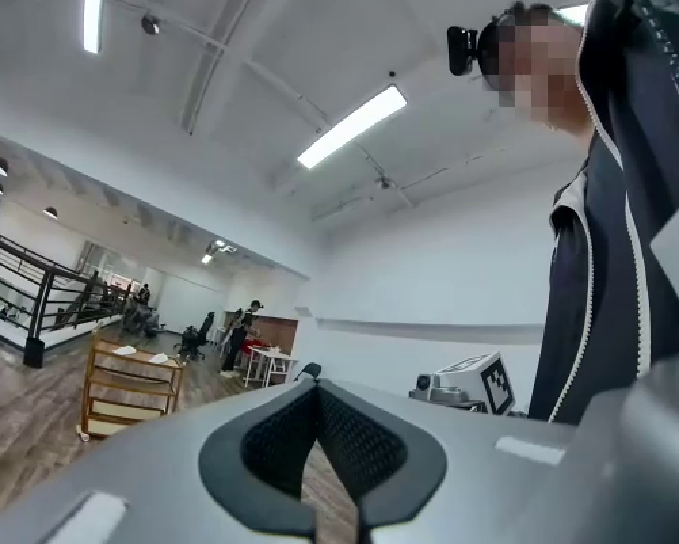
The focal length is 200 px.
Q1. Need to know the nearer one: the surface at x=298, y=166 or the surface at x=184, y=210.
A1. surface at x=184, y=210

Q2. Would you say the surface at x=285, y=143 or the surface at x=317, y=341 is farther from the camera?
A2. surface at x=317, y=341

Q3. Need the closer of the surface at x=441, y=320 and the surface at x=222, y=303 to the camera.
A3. surface at x=441, y=320

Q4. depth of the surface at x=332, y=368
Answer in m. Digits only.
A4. 2.73

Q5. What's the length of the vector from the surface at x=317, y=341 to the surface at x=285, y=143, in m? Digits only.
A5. 2.95

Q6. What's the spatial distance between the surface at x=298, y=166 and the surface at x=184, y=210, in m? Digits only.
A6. 1.67

